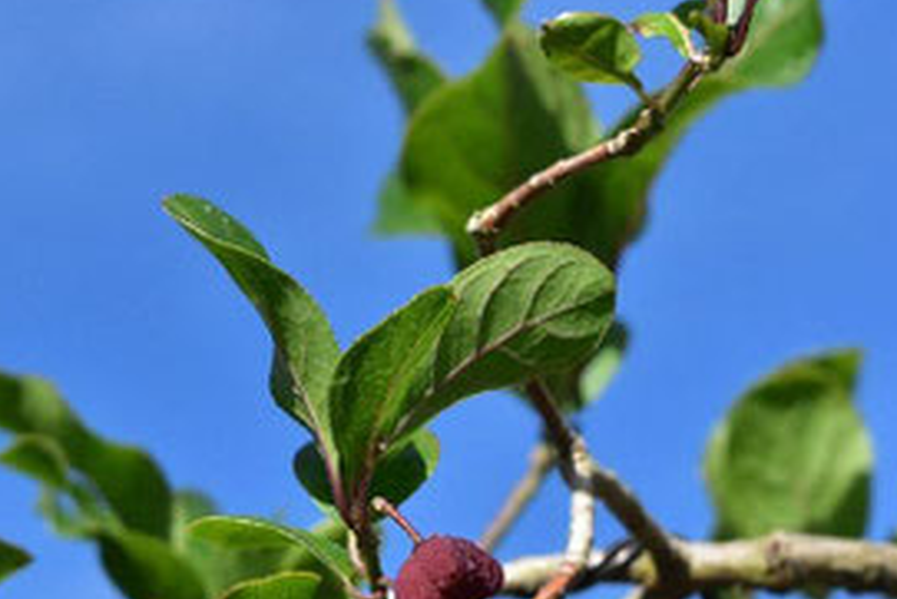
<question>Please tell me the depth of the thin twig @ (584, 160) as seen from the camera. I need it in centimeters. Use a full sentence.</question>
<answer>In camera coordinates, the thin twig @ (584, 160) has a depth of 24.4 centimetres.</answer>
